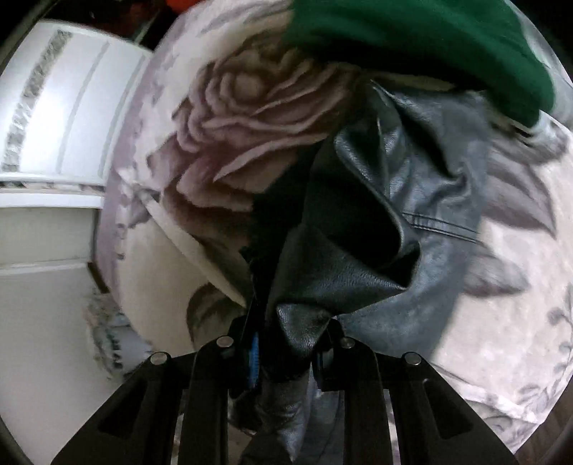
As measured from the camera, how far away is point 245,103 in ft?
0.961

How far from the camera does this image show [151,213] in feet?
1.364

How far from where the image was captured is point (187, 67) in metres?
0.376

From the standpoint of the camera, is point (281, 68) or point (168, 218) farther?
point (168, 218)

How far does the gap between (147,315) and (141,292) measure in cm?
6.3

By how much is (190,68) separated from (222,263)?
479 millimetres

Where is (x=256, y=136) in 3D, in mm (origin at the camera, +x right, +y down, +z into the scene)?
(-44, -150, 285)

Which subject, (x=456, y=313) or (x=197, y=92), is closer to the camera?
(x=456, y=313)

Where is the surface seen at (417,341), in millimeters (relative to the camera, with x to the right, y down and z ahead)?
(144, 113, 194)

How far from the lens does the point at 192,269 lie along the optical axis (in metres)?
0.350

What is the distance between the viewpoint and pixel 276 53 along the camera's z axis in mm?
264

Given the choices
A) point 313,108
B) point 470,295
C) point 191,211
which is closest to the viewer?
point 470,295

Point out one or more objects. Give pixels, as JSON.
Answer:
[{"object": "green garment", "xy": [412, 47]}, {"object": "bed", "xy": [508, 272]}]

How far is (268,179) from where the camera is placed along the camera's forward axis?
27.8 cm

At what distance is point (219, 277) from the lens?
0.322 metres

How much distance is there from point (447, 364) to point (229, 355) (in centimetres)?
26.8

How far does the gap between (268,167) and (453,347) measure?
12.99 inches

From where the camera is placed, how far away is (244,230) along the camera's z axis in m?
0.297
